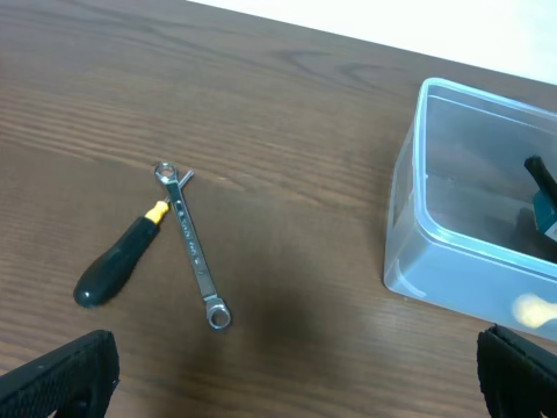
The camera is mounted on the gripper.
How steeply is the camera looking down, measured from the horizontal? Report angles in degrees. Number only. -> 51
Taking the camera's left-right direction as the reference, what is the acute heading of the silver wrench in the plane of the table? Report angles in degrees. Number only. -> 65
